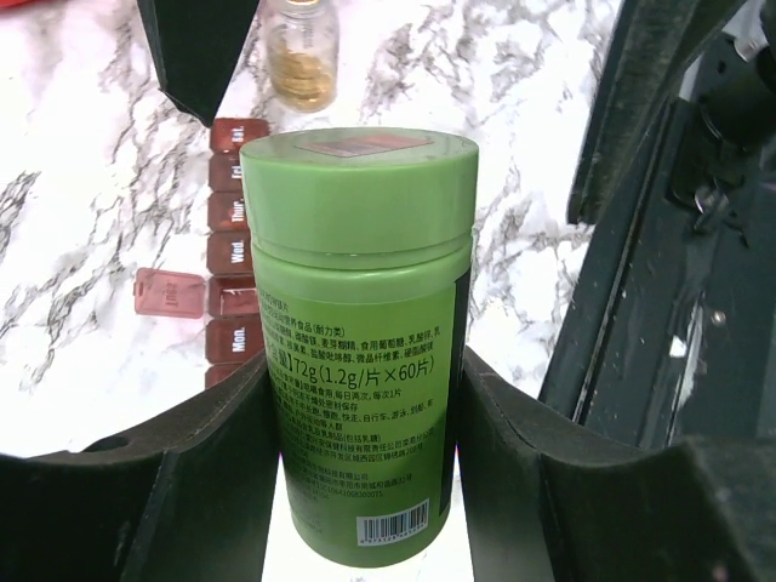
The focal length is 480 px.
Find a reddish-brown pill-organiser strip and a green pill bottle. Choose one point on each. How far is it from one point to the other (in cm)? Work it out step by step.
Reddish-brown pill-organiser strip: pixel (230, 132), depth: about 32.3 cm
Green pill bottle: pixel (361, 212), depth: about 8.0 cm
Gap across the image: about 14.4 cm
Depth gap = 32.3 - 8.0 = 24.3 cm
Distance = sqrt(gap across the image^2 + depth gap^2) = sqrt(14.4^2 + 24.3^2) = 28.2 cm
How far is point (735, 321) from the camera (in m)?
0.36
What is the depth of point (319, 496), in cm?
11.5
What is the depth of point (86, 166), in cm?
32.7
